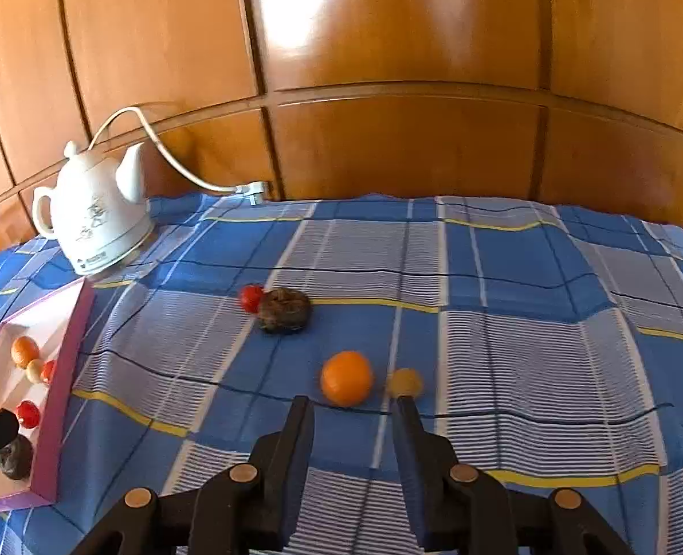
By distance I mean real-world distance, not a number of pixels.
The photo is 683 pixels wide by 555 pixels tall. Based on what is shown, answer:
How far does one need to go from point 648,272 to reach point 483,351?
277 mm

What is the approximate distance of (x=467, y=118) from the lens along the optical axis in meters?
0.424

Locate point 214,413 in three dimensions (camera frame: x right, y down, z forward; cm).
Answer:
(-9.5, 9.8, 23.4)

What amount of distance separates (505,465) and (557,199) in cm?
43.2

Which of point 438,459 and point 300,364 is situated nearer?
point 438,459

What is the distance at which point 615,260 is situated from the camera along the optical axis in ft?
1.093

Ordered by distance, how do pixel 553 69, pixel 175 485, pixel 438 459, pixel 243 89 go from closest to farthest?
pixel 438 459
pixel 175 485
pixel 553 69
pixel 243 89

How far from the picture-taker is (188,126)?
0.494m

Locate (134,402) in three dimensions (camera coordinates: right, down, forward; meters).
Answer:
(-0.171, 0.098, 0.240)

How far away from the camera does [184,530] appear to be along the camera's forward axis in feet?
0.188

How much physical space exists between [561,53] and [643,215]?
0.987ft

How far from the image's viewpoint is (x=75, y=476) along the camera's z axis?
18.3 cm

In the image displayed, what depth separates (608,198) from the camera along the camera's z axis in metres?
0.429

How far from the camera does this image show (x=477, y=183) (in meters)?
0.477

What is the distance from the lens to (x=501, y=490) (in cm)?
6.4

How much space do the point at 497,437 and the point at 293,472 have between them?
17.1cm

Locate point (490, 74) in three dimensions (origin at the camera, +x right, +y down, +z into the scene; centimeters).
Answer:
(19.1, -27.2, 37.9)

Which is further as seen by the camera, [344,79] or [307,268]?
[344,79]

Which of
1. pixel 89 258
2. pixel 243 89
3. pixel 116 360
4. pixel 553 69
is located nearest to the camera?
pixel 116 360

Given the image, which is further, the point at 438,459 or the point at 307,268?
the point at 307,268

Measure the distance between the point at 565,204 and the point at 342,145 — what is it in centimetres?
35.0

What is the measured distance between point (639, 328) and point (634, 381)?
9.5 cm

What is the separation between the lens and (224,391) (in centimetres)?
25.0
